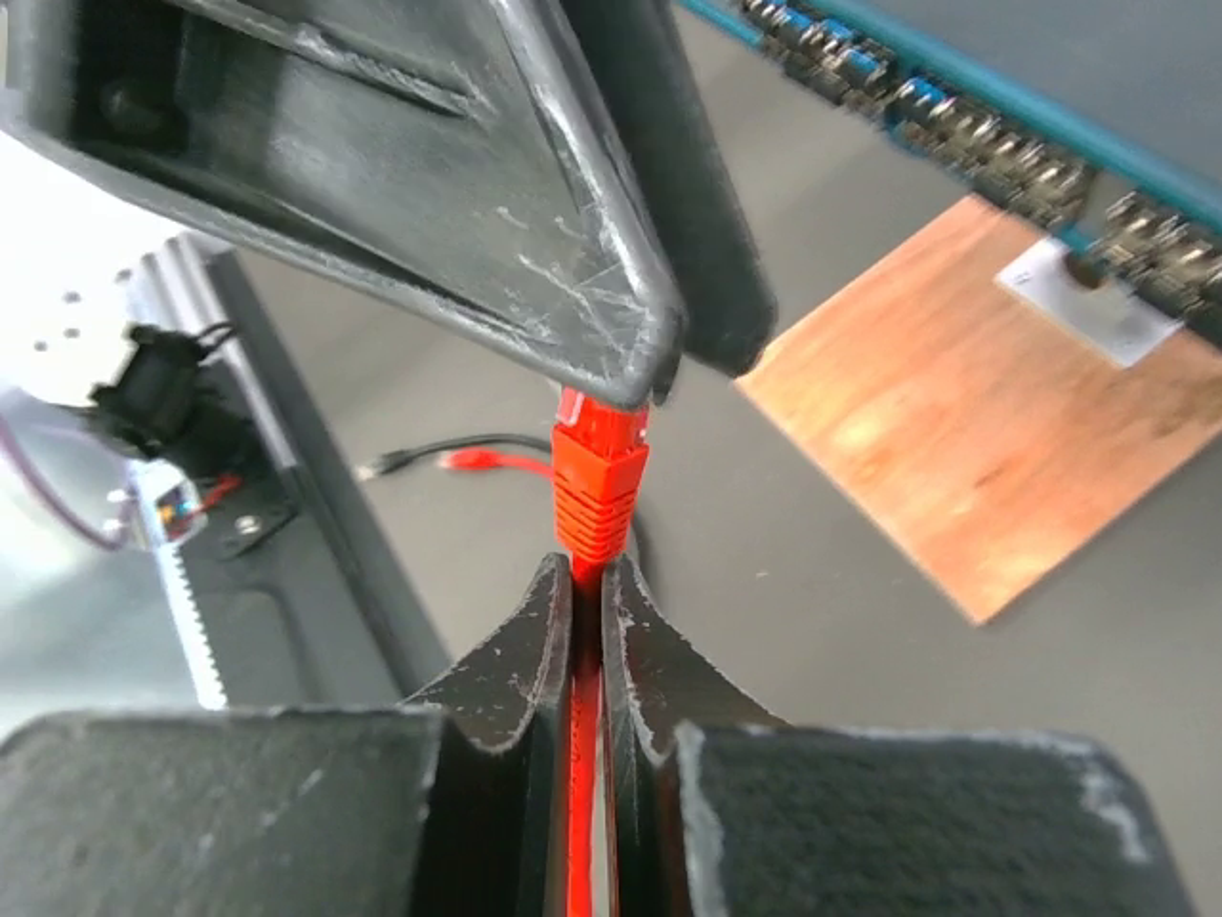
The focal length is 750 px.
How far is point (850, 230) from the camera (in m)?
0.556
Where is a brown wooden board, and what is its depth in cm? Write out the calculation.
Location: (986, 438)
Opposite edges: (874, 266), (1120, 512)
Size in pixels = sqrt((1120 - 874)^2 + (512 - 266)^2) = 348 px
Actual size: about 22.2 cm
Distance = focal length * actual size / size in pixels = 750 * 22.2 / 348 = 47.8 cm
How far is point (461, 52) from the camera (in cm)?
8.6
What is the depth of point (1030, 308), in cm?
48.1
